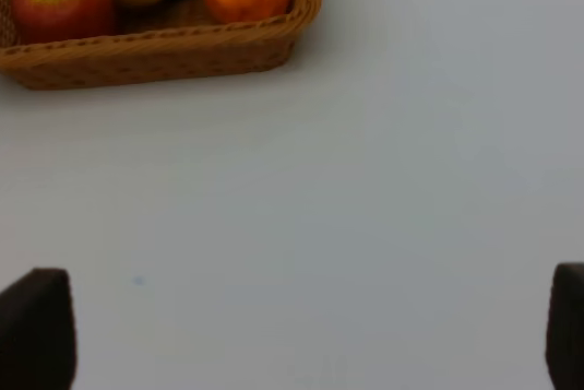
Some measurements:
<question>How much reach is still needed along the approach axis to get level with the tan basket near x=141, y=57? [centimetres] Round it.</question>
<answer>Approximately 39 cm.</answer>
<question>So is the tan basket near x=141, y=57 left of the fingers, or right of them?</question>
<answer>Easy: left.</answer>
